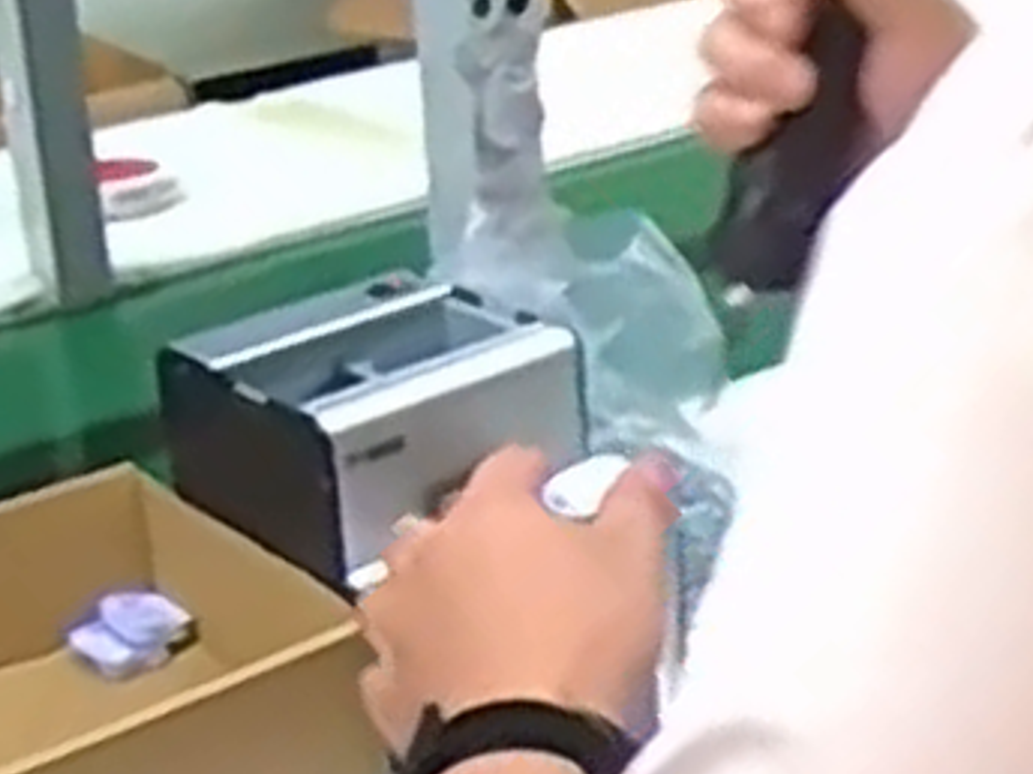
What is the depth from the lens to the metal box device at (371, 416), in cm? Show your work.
Edges: (163, 434), (587, 434)
Physical size across the line of sight: about 17.5 cm
Apparent size = 587 - 163 = 424 px
Focal length: about 2050 px
Depth = focal length * physical size / apparent size = 2050 * 17.5 / 424 = 84.6 cm
